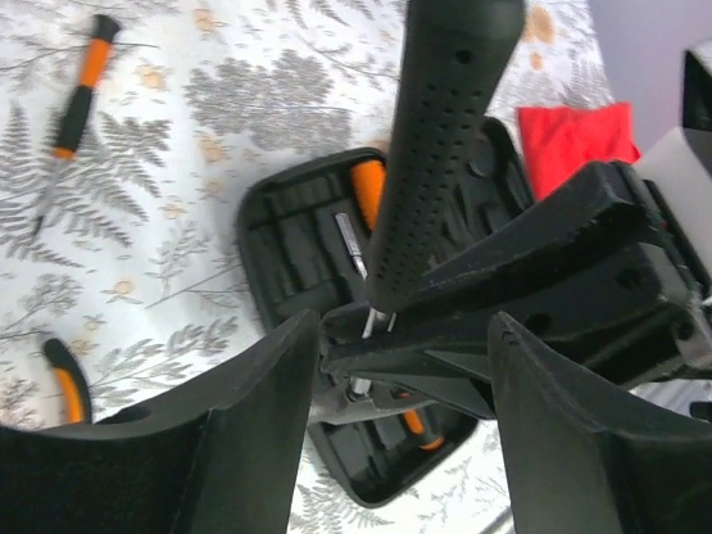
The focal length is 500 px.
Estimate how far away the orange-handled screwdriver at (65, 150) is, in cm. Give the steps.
Physical size ≈ 14.0 cm
Opposite edges: (39, 231), (109, 16)
Size in pixels = √((109 − 39)² + (231 − 16)²) = 226 px
Depth = focal length × physical size / size in pixels = 500 × 14.0 / 226 = 31.0 cm
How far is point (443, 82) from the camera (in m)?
0.094
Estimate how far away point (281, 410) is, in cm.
10.7
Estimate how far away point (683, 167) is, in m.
0.163
